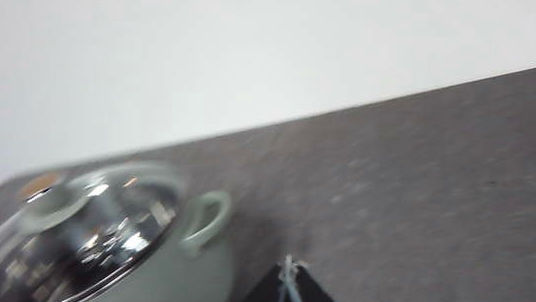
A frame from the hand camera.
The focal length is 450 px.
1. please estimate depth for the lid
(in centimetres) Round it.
51 cm
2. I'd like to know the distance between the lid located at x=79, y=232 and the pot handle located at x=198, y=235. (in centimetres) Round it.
19 cm
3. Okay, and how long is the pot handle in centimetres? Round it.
7 cm
